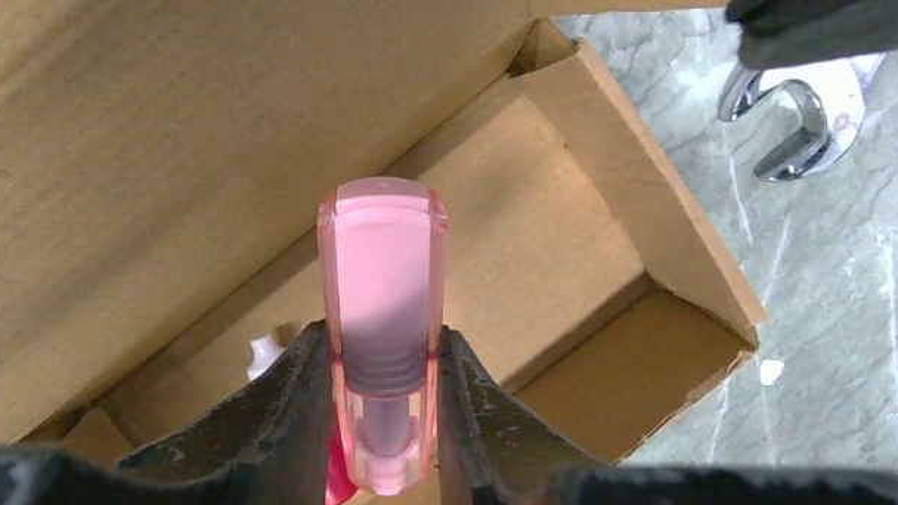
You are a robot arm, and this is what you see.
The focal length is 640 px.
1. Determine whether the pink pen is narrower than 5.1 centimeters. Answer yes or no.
Yes.
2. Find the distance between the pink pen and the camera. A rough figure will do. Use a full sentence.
The camera depth at the pink pen is 12 centimeters.
